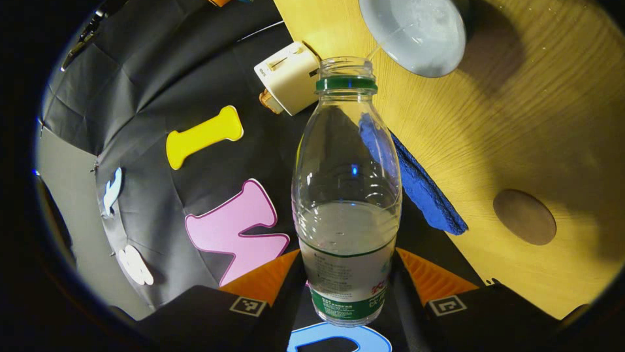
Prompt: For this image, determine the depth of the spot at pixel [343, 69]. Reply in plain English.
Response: The spot at pixel [343, 69] appears at a camera distance of 9.0 cm.

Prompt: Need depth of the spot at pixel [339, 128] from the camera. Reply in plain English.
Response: The z-distance from the camera to the spot at pixel [339, 128] is 9.2 cm.

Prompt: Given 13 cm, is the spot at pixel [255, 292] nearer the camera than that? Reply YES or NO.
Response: YES

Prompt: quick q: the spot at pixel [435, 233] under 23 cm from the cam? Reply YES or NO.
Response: NO

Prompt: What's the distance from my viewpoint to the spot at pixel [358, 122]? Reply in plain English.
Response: Judging by eye, the spot at pixel [358, 122] is 9.2 cm from the camera.

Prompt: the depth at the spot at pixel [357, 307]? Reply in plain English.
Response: The camera is separated from the spot at pixel [357, 307] by 11.5 cm.

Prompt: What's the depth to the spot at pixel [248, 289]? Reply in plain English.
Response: The distance between the lens and the spot at pixel [248, 289] is 9.3 cm.

